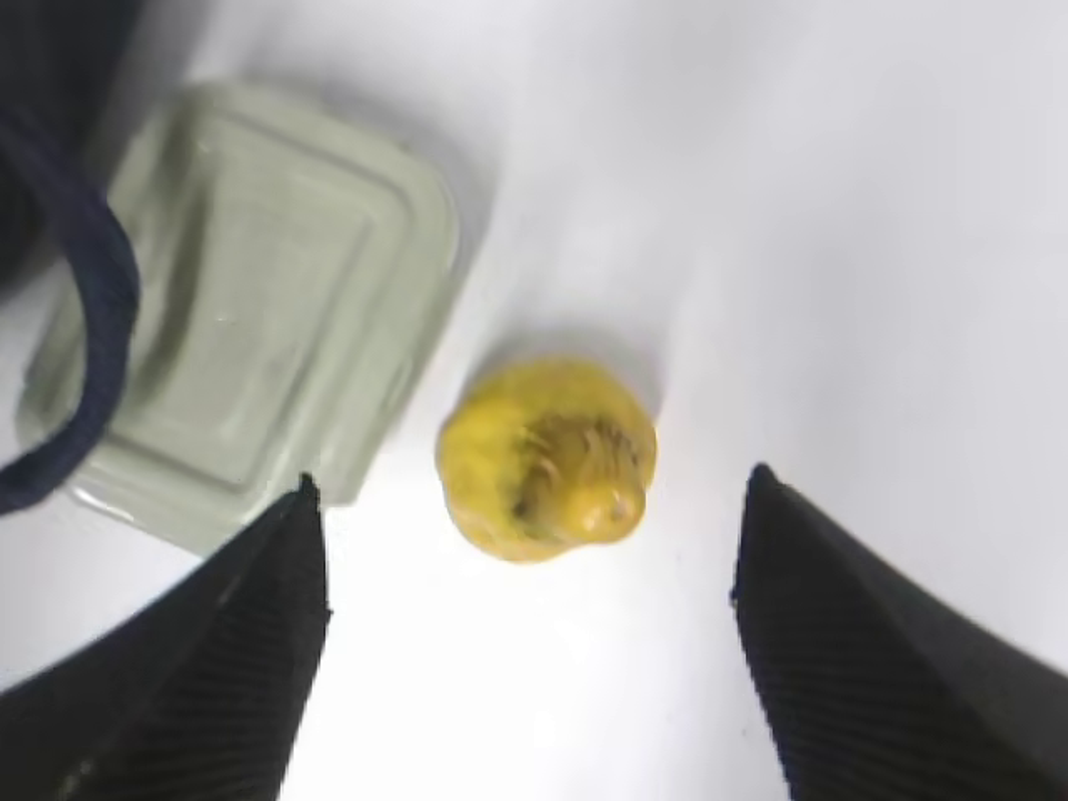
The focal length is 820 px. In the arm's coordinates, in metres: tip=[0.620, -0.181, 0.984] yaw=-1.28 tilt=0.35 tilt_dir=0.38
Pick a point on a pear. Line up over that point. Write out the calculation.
Pear: pixel (549, 459)
Where the gripper would land: (535, 413)
Offset right in the picture ≈ 0.004 m
Offset up in the picture ≈ -0.014 m
Picture right, in the arm's axes = (cos(yaw), sin(yaw)) = (cos(-1.28), sin(-1.28)) = (0.287, -0.958)
Picture up, in the arm's axes = (-sin(yaw), cos(yaw)) = (0.958, 0.287)
Move = offset right × picture right + offset up × picture up = 0.004 × (0.287, -0.958) + (-0.014) × (0.958, 0.287) = (-0.012, -0.008) m
New position = tip + move = (0.620, -0.181) + (-0.012, -0.008) = (0.608, -0.189) m
Distance to move = √((-0.012)² + (-0.008)²) = 0.014 m
Lined up before moving (within 0.02 m)? 0.014 < 0.02, so yes
